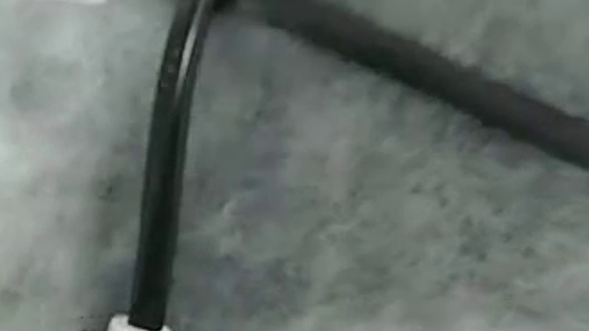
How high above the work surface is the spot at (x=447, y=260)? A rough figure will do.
0 centimeters
